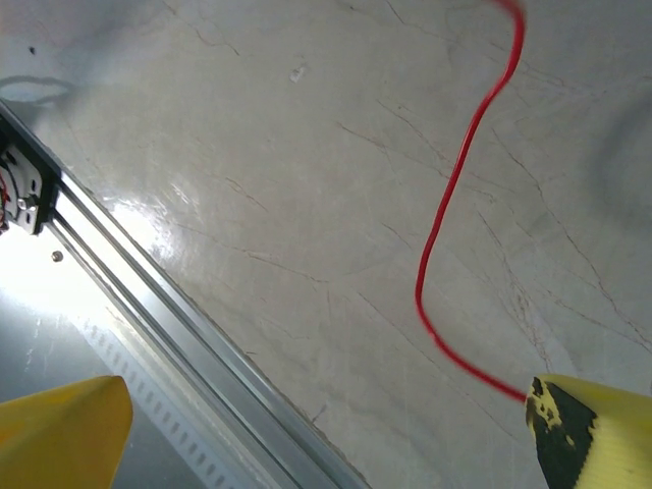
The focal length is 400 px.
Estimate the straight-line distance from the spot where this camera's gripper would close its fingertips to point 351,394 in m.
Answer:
0.140

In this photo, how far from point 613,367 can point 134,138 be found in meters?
0.286

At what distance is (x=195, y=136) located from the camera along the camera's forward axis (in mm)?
236

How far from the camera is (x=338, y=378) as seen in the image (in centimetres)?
22.5

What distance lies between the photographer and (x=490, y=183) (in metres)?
0.162

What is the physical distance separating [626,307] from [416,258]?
8.1 centimetres

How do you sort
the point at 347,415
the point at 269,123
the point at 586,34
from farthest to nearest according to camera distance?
the point at 347,415 > the point at 269,123 > the point at 586,34

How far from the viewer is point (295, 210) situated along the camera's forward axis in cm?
21.3

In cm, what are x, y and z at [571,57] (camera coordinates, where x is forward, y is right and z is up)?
(13.9, 8.8, 6.6)

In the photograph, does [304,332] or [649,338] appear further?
[304,332]

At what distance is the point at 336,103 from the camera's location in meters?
0.187

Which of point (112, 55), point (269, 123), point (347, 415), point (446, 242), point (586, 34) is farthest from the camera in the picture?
point (112, 55)

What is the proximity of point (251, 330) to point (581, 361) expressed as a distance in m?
0.174

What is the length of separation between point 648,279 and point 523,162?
0.061 meters

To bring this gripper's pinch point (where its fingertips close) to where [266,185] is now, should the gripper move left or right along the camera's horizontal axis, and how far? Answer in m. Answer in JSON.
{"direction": "left", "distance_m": 0.031}

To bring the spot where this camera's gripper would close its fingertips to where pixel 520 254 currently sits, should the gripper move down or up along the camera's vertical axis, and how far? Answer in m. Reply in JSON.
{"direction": "up", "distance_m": 0.032}

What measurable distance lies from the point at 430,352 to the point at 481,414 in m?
0.036

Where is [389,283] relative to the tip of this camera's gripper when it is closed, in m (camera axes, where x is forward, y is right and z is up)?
(0.102, 0.032, 0.017)

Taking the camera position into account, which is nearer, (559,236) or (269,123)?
(559,236)

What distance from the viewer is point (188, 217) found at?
25.5 centimetres

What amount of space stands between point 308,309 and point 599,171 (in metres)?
0.149

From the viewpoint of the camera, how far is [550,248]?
0.156m

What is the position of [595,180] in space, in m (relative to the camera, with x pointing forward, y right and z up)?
(0.144, 0.099, 0.024)

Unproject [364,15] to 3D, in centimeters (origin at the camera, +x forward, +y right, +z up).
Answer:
(17.1, 1.8, 9.9)

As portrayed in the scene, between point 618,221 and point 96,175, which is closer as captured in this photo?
point 618,221

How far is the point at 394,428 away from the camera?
21.4cm

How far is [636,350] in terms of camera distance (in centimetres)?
15.0
